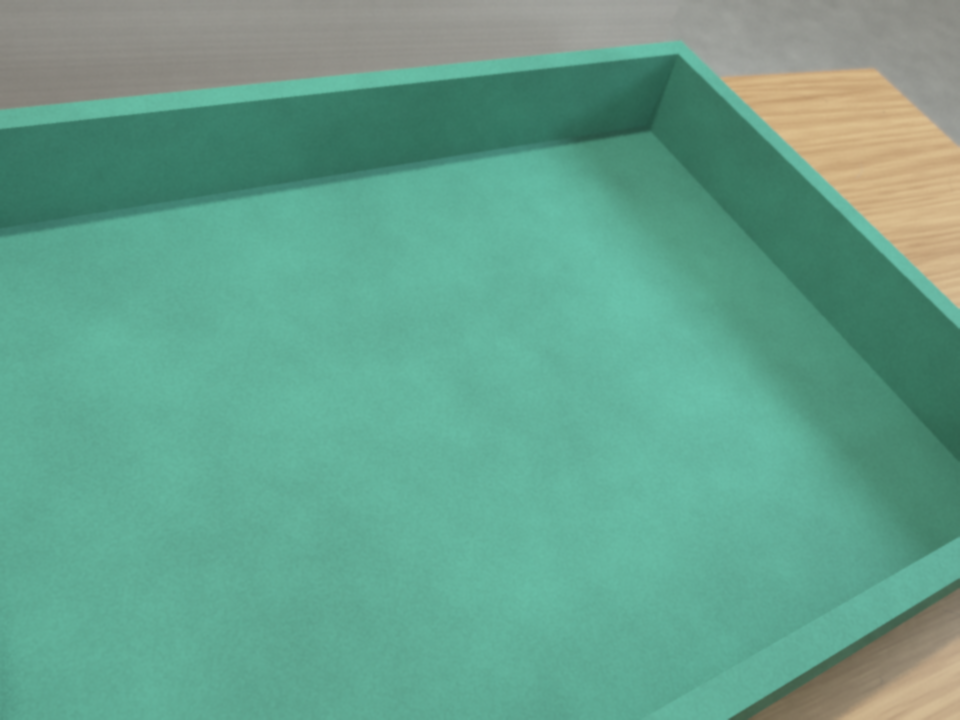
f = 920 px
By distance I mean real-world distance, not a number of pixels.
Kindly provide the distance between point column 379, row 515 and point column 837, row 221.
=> 15.9 cm
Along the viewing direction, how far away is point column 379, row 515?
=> 19.6 cm
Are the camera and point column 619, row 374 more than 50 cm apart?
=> no
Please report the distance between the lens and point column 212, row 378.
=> 20.8 cm
